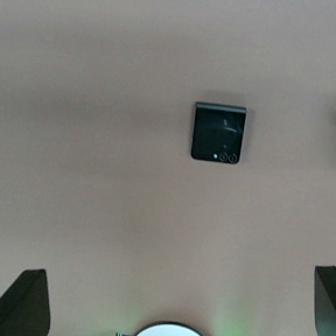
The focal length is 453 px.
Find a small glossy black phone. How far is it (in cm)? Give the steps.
Pixel: (218, 133)
Edge pixels: (214, 161), (221, 105)
Span in pixels = √((221 − 214)² + (161 − 105)²) = 56 px
Physical span ≈ 8.3 cm
Distance = focal length × physical span ÷ span in pixels = 453 × 8.3 ÷ 56 = 67.1 cm
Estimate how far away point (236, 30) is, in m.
0.606
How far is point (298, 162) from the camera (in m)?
0.658
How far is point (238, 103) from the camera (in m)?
0.636
